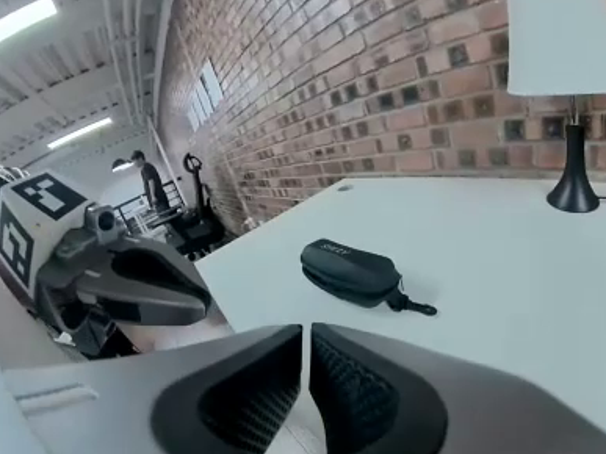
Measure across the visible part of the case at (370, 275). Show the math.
Actual size: about 6.8 cm
Endpoints: (361, 306), (377, 254)
Size in pixels = sqrt((377 - 361)^2 + (306 - 254)^2) = 54 px
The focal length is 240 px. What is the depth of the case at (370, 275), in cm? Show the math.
Distance = focal length * actual size / size in pixels = 240 * 6.8 / 54 = 30.2 cm
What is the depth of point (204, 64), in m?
1.41
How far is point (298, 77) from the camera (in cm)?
82.4
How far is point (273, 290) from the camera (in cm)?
38.5
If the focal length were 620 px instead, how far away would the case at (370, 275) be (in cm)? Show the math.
Distance = focal length * actual size / size in pixels = 620 * 6.8 / 54 = 78.1 cm
